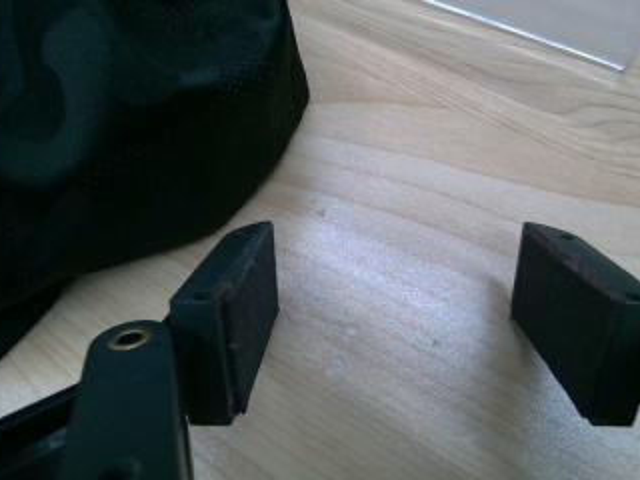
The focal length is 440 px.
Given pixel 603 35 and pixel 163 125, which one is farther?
pixel 603 35

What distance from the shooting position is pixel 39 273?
110 millimetres

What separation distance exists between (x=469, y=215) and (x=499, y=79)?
0.058m

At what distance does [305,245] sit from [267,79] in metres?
0.045

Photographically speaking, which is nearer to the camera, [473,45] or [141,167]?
[141,167]

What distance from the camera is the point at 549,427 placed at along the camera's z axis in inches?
3.75

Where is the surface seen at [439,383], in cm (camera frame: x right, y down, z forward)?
(2.9, 3.5, 10.3)

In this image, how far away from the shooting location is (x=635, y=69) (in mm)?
144

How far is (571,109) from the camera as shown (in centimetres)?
13.9

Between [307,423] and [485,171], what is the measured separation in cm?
8.9

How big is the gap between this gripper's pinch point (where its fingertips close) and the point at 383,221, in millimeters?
19

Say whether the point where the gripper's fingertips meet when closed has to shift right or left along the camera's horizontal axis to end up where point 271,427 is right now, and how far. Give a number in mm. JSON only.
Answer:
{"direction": "left", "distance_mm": 31}

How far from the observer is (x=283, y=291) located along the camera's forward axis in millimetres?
118

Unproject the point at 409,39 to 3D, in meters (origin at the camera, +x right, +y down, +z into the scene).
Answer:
(0.034, -0.076, 0.161)

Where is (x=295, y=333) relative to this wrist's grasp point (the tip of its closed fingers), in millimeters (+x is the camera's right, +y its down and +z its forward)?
(-26, 17, 1)

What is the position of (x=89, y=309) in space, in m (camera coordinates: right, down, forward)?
(-0.061, 0.018, 0.122)

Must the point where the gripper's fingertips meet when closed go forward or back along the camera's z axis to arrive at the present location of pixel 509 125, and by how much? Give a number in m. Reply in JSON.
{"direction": "forward", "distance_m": 0.027}

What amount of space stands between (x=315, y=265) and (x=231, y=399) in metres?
0.056

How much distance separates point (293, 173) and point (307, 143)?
1.3 centimetres

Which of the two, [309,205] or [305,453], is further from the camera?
[309,205]

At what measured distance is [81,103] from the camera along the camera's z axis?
0.101 meters

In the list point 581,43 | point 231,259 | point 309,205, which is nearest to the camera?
point 231,259

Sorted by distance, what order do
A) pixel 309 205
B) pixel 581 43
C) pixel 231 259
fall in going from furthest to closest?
pixel 581 43
pixel 309 205
pixel 231 259

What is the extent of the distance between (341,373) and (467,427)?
32 millimetres

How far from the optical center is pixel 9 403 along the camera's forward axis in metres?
0.112

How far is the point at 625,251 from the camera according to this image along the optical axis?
0.373 feet

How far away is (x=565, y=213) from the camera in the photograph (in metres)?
0.121
